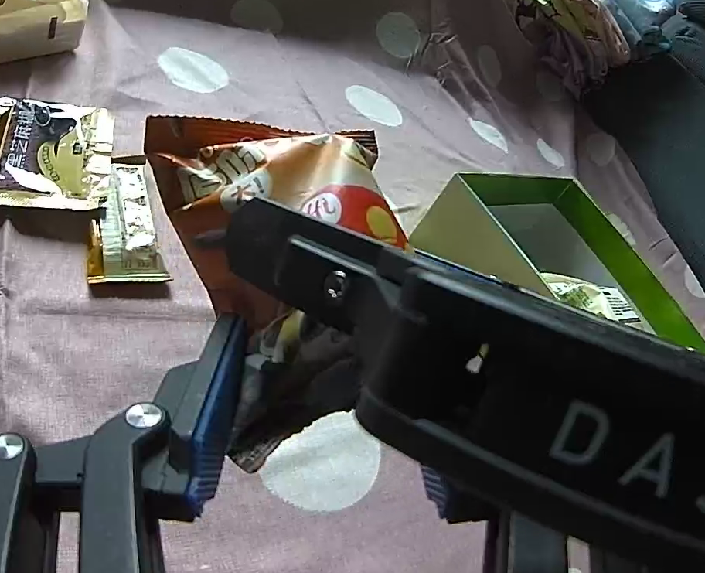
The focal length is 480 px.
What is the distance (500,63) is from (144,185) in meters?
0.66

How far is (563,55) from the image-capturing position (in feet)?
2.44

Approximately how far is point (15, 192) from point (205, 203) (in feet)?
0.55

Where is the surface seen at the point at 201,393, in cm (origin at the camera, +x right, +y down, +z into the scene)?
(-2.8, 2.1, 8.4)

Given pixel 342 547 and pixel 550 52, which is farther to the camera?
pixel 550 52

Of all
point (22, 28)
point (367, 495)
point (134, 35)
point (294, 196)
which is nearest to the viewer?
point (294, 196)

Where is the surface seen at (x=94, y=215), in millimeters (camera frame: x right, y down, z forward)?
(-137, -34, 224)

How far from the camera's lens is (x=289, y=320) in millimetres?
103

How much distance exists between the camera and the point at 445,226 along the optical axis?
31.7 cm

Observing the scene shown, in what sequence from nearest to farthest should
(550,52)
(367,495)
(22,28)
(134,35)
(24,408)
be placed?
(24,408)
(367,495)
(22,28)
(134,35)
(550,52)

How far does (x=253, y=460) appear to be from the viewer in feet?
0.35

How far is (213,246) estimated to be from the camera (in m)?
0.12

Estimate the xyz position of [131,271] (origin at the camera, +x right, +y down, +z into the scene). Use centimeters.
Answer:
(-11.1, -0.5, 22.2)

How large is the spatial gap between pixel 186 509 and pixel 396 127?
17.81 inches

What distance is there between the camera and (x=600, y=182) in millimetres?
765

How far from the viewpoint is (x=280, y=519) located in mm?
185

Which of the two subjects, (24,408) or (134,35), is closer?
(24,408)

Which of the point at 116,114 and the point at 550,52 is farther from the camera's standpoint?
the point at 550,52

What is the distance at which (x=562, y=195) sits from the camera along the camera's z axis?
0.43m

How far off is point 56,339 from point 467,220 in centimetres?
24.8

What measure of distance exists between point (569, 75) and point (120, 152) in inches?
31.42

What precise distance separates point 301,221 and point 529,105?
791 millimetres

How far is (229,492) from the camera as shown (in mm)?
183
